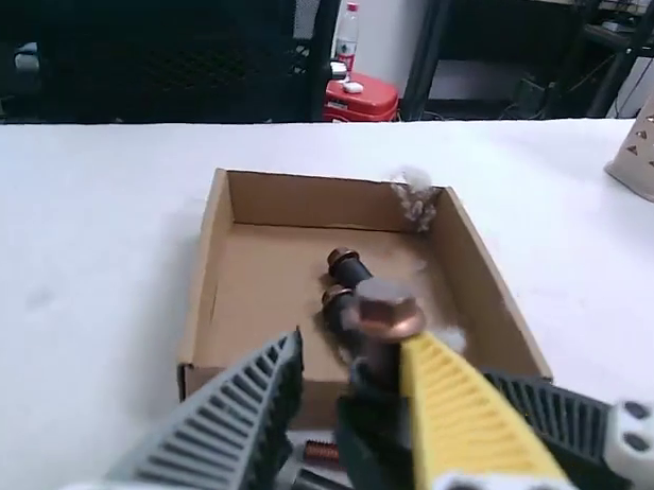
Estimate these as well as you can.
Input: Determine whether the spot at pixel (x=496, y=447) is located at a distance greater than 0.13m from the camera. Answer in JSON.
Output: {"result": false}
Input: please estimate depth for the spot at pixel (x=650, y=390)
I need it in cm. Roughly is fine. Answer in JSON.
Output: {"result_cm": 27}
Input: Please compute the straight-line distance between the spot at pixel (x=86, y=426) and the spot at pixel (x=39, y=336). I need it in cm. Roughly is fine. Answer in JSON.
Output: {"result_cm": 6}
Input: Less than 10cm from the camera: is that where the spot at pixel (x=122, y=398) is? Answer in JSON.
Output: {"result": false}
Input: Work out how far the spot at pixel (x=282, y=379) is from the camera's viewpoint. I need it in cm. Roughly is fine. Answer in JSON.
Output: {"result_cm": 11}
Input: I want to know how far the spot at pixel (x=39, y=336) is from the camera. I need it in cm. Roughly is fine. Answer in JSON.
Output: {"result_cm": 24}
